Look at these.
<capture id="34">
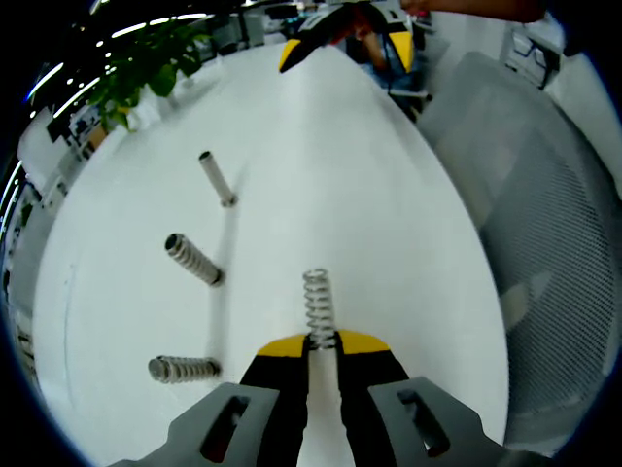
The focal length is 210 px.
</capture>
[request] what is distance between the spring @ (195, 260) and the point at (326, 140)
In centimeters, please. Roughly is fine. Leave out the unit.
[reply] 19
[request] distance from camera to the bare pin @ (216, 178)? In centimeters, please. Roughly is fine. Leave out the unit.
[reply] 15
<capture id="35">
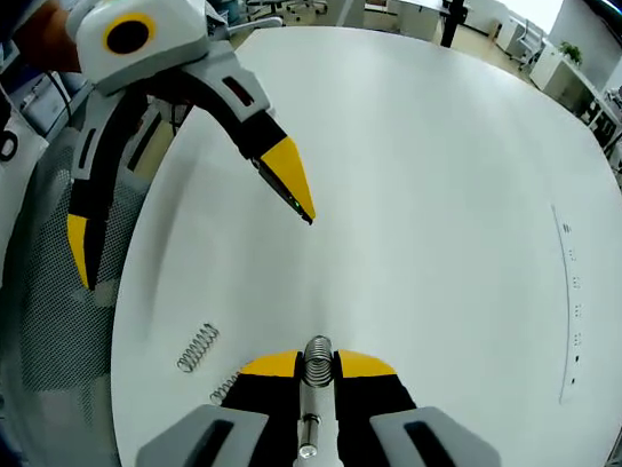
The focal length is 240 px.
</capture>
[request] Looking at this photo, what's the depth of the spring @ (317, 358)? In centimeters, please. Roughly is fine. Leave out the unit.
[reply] 11
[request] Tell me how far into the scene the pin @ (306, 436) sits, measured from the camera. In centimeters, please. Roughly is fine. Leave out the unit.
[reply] 13
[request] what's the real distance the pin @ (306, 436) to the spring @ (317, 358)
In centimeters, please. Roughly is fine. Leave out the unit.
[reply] 9
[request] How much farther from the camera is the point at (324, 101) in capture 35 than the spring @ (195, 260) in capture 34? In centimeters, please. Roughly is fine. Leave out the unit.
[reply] 18
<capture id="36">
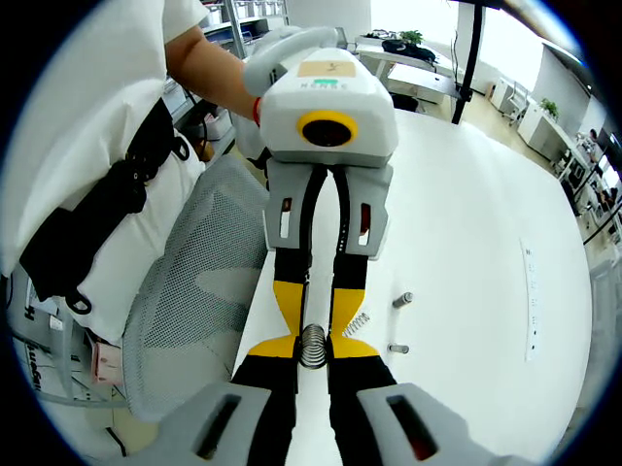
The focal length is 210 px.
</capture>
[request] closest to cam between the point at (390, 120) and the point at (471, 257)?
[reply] point at (390, 120)
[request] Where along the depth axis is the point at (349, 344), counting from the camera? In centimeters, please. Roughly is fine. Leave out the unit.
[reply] 9
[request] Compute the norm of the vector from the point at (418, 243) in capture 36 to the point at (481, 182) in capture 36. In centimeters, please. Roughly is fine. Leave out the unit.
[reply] 31
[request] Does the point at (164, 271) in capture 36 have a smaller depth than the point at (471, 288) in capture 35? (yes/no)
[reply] No.
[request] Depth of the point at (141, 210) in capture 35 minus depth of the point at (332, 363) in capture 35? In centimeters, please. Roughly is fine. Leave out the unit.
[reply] 15
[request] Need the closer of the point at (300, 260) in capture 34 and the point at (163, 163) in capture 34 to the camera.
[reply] point at (300, 260) in capture 34
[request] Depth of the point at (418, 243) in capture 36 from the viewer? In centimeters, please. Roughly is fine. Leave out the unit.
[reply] 34
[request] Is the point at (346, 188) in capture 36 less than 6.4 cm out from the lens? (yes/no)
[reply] No.
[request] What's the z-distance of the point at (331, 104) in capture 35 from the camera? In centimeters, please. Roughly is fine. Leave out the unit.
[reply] 29
